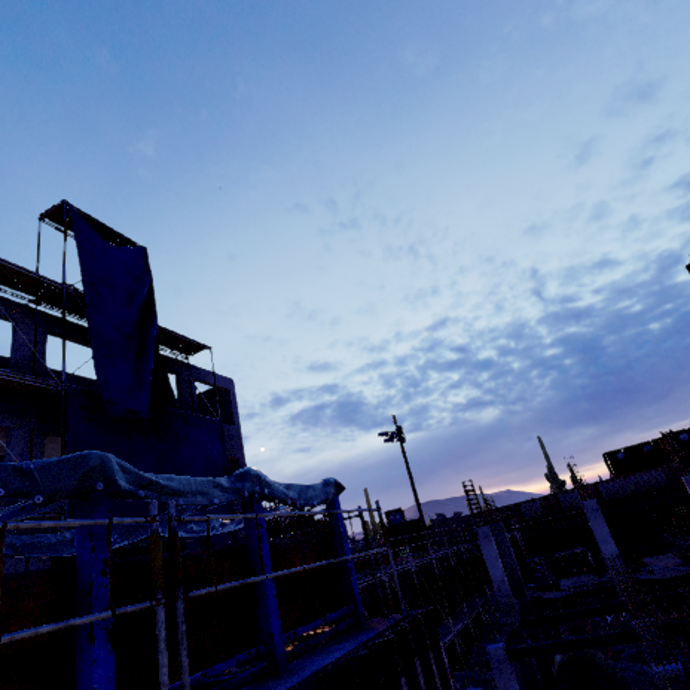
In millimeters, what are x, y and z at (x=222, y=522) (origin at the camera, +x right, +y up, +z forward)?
(-1822, -2642, 6983)

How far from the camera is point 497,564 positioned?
2226cm

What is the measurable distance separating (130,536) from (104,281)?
16.0 m

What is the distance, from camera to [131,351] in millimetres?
18474

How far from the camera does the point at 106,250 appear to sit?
19.4 meters

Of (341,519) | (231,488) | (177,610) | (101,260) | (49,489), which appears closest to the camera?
(49,489)

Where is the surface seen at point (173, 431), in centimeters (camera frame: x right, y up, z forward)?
(-700, -357, 1922)

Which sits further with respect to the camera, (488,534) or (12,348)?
(488,534)

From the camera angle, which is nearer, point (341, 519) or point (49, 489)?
point (49, 489)

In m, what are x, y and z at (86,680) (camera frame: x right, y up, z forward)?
(-1.51, -1.96, 2.73)

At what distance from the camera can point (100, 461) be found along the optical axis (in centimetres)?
325

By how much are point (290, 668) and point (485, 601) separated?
3458 cm

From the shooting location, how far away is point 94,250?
61.5 feet

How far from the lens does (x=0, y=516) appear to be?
11.5 ft

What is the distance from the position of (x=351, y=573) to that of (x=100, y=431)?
43.1 feet

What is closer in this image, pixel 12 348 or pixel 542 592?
pixel 12 348

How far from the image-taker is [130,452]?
16866mm

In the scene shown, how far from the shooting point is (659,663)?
1138 cm

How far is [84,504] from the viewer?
10.3ft

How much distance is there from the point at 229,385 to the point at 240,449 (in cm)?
378

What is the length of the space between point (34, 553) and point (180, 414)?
16.1 m

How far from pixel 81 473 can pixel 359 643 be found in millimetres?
3326

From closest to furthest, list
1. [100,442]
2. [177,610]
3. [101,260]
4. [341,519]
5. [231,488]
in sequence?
[177,610] → [231,488] → [341,519] → [100,442] → [101,260]
